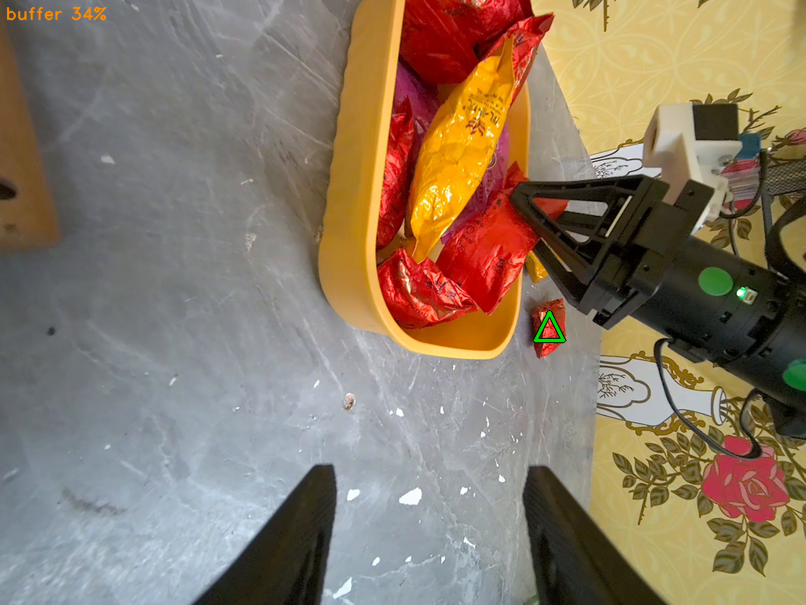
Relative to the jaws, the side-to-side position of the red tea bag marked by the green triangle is 16.0 centimetres right.
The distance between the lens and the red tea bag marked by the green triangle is 42.9 centimetres.
